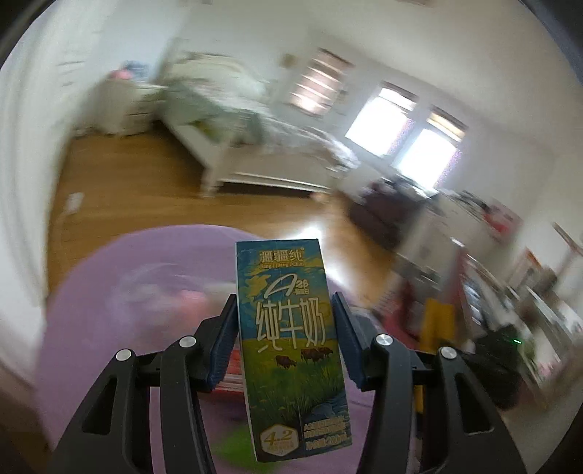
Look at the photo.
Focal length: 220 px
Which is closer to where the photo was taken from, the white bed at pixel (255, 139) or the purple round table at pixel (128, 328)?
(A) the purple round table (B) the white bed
A
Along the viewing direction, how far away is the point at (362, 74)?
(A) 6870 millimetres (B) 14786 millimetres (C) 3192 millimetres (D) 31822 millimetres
C
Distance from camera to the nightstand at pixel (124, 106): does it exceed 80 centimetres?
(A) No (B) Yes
B
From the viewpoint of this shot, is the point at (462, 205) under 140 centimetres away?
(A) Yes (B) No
B
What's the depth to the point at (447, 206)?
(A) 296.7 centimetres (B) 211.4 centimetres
B
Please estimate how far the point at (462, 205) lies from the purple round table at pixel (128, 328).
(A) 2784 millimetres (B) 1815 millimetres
A
